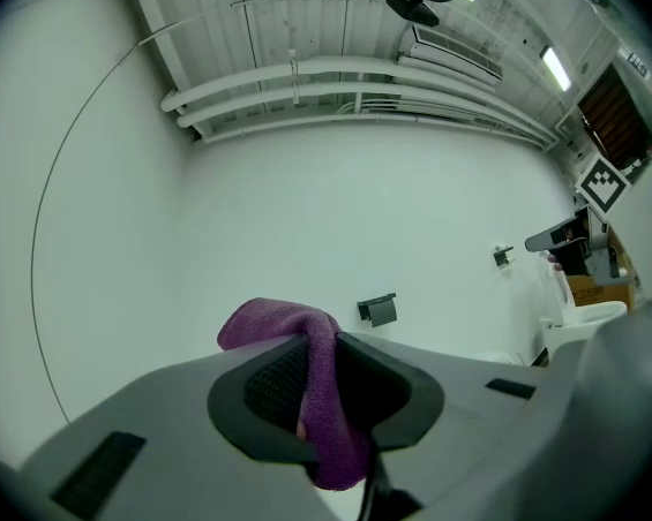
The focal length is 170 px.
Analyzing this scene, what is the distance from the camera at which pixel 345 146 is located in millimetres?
1202

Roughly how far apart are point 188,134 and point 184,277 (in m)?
1.31

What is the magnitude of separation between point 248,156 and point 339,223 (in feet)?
2.92

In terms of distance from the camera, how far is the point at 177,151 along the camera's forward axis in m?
0.94

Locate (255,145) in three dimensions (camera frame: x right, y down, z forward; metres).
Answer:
(-0.561, -0.915, 1.164)

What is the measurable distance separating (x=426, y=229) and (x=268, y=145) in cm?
132.9

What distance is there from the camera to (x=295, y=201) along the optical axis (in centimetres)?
105.0

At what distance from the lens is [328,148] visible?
1.19 meters

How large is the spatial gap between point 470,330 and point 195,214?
196.5 centimetres

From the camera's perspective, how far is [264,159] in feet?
3.70

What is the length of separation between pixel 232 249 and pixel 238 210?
10.46 inches

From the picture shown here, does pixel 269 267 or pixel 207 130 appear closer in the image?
pixel 269 267

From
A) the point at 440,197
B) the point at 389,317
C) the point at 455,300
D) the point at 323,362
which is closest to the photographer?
the point at 323,362

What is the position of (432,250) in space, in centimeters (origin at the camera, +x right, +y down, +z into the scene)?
(68.1, -5.6, 102.3)

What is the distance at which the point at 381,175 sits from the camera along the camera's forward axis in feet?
3.76

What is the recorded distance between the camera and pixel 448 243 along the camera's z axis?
104.1 centimetres

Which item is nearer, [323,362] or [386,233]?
[323,362]

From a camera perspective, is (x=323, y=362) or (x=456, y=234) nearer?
(x=323, y=362)

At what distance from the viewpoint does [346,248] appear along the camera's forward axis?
3.256 feet

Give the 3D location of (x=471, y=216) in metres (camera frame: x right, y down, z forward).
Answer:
(1.139, -0.330, 1.114)

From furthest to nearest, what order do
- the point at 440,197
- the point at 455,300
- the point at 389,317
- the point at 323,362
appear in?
1. the point at 440,197
2. the point at 455,300
3. the point at 389,317
4. the point at 323,362

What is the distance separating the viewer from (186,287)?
0.87m

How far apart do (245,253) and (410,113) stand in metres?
1.98
